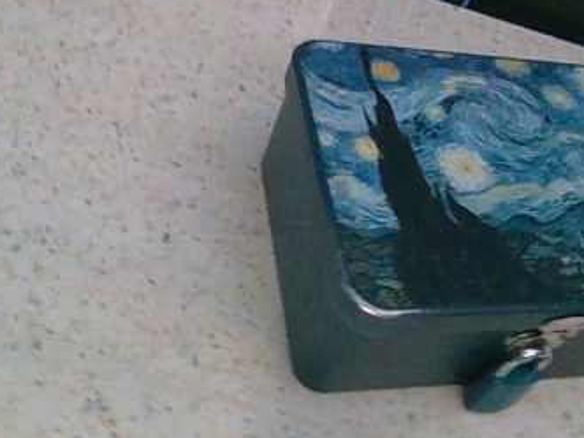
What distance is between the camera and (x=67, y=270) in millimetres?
284

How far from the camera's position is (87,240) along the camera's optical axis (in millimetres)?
294

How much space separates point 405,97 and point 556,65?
0.092m

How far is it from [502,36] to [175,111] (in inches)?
9.68

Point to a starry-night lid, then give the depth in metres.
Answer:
[512, 175], 0.273 metres

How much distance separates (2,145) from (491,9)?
355 millimetres

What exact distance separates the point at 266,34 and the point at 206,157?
4.18 inches

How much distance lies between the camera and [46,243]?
0.288 meters

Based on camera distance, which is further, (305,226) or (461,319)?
(305,226)

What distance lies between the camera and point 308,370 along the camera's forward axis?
10.82 inches

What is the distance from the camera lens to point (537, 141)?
0.288m

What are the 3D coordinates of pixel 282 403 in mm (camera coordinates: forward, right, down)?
(277, -4, 71)

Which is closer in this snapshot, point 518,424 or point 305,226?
point 305,226

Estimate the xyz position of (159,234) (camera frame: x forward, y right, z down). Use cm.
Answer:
(30.5, -5.9, 0.6)

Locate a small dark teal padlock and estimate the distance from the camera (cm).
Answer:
[507,382], 27.7 cm

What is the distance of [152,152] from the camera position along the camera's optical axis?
329mm

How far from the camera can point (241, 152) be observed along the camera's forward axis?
34.4 cm

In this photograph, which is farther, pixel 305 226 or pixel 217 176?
pixel 217 176

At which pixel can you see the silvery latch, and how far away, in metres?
(549, 335), 0.260 metres

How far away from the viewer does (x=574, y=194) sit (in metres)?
0.276
